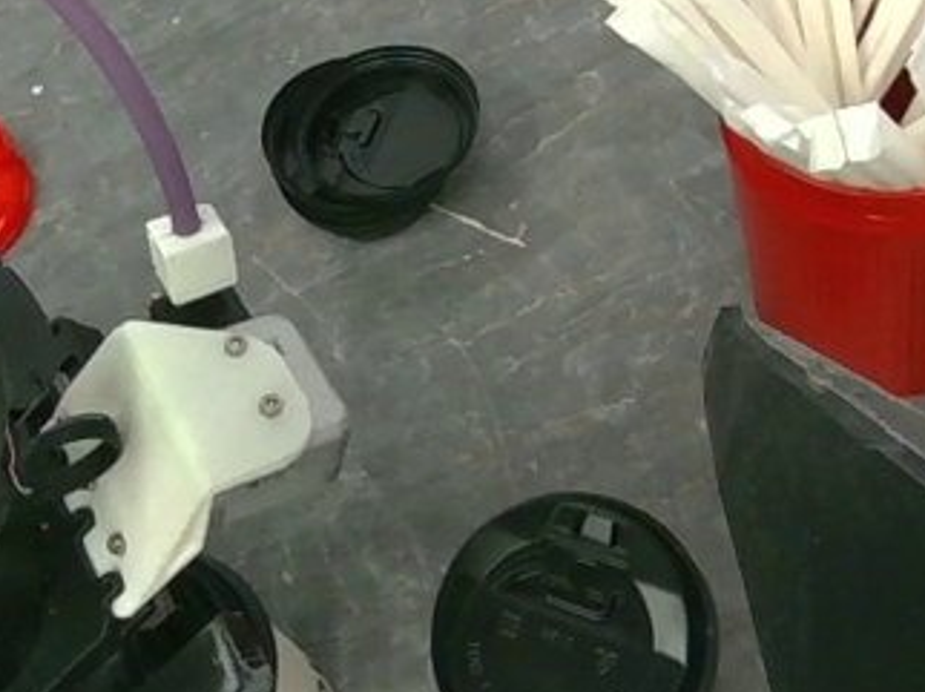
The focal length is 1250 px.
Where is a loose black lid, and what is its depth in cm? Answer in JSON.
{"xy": [372, 136], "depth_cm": 60.5}
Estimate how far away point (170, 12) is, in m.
0.77
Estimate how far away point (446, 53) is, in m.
0.67
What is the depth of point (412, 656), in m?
0.51
